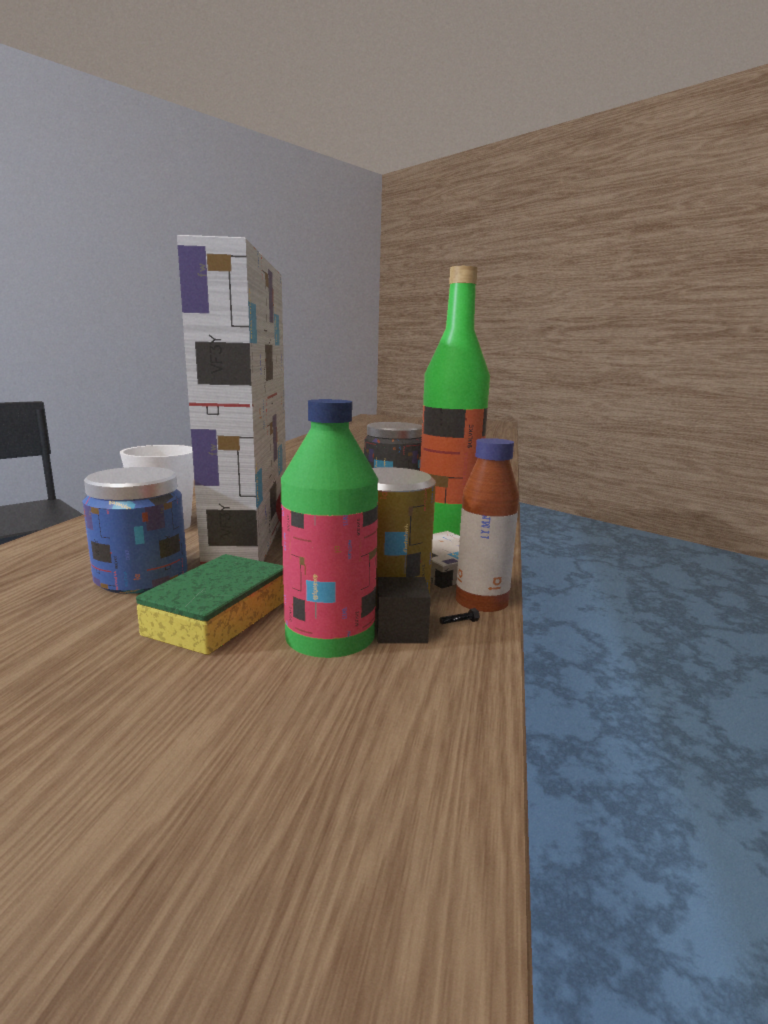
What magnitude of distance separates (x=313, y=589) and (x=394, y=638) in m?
0.077

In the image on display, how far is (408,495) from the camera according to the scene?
0.423 m

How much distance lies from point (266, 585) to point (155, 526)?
114 millimetres

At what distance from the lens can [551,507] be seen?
399.2 cm

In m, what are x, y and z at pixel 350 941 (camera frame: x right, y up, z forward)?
(-0.012, -0.157, 0.200)

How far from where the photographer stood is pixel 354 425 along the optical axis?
162.3 centimetres

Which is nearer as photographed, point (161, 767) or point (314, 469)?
point (161, 767)

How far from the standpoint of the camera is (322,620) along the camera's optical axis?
1.235 ft

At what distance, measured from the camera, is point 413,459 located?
754 millimetres

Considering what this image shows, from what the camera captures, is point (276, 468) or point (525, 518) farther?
point (525, 518)

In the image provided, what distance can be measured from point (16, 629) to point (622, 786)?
1.484 meters

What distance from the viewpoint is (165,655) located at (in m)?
0.382

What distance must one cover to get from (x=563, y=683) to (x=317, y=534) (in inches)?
68.16

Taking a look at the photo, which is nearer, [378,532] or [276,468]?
[378,532]

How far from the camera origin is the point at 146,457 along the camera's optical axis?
1.948 ft

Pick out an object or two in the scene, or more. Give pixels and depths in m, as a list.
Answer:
- bottle [488, 528]: 0.440 m

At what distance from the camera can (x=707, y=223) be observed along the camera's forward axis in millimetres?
3007

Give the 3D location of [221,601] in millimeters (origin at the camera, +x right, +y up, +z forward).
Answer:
(-117, -65, 393)
